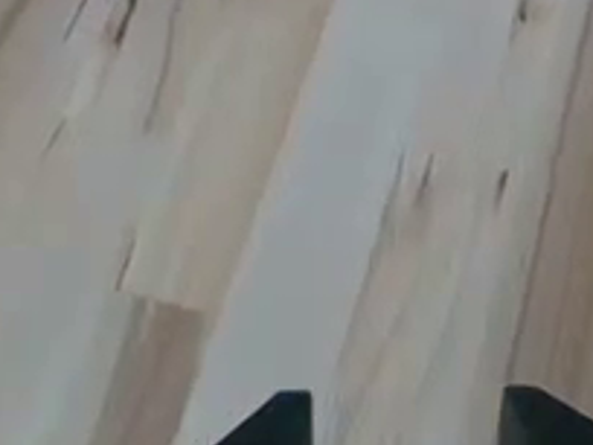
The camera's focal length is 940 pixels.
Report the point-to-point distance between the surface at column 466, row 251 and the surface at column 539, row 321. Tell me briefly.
35 millimetres or so.

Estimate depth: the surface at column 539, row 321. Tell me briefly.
It's roughly 309 millimetres from the lens.

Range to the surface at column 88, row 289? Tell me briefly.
About 335 millimetres from the camera.

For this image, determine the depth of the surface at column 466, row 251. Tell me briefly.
The depth is 323 millimetres.

